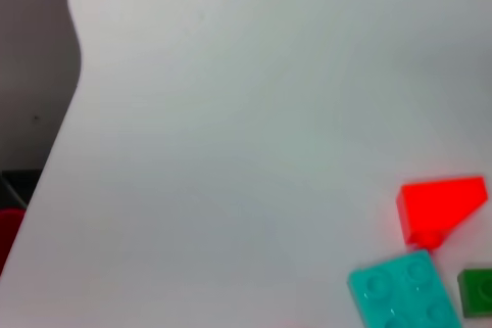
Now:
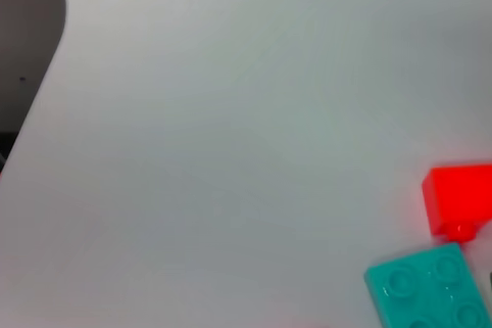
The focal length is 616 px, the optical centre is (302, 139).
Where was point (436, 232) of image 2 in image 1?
[408, 241]
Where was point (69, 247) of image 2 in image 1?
[89, 266]
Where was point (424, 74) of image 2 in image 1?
[396, 102]
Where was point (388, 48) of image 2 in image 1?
[364, 81]
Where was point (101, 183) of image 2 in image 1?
[115, 209]
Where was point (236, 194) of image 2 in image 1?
[233, 214]
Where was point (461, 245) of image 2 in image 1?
[430, 251]
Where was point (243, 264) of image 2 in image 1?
[240, 275]
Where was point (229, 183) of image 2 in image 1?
[226, 205]
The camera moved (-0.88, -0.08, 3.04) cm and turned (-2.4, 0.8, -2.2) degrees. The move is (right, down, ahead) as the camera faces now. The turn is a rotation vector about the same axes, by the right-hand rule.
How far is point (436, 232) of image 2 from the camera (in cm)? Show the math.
Match in image 1: (408, 241)
Lens distortion: small
Without the rotation = (408, 241) rotated by (2.4, -0.8, 2.2) degrees = (395, 218)
Parallax in x = 395 - 436 = -41 px
Pixels from centre = 395 - 302 = 93 px
Depth = (focal length * move right - pixels from centre * move ahead) / parallax = (616 * (-0.88) - 93 * 3.04) / (-41) = (-542.08 - 282.72) / (-41) = -824.8 / (-41) = 20.1 cm
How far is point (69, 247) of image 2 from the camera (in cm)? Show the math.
Match in image 1: (89, 266)
Lens distortion: small
Without the rotation = (89, 266) rotated by (2.4, -0.8, 2.2) degrees = (77, 231)
Parallax in y = 231 - 247 = -16 px
Pixels from centre = 231 - 139 = 92 px
Depth = (focal length * move down - pixels from centre * move ahead) / parallax = (616 * (-0.08) - 92 * 3.04) / (-16) = (-49.28 - 279.68) / (-16) = -328.96 / (-16) = 20.6 cm
